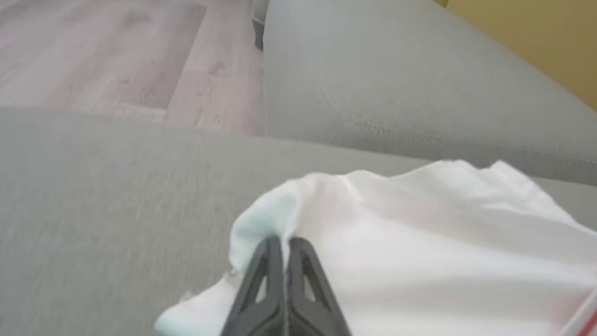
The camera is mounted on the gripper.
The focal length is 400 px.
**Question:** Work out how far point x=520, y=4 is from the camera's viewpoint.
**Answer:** 109.9 centimeters.

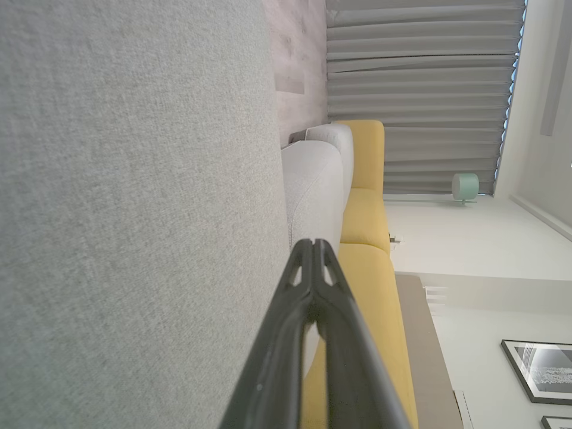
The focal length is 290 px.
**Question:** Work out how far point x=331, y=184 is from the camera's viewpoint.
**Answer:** 110.6 centimeters.

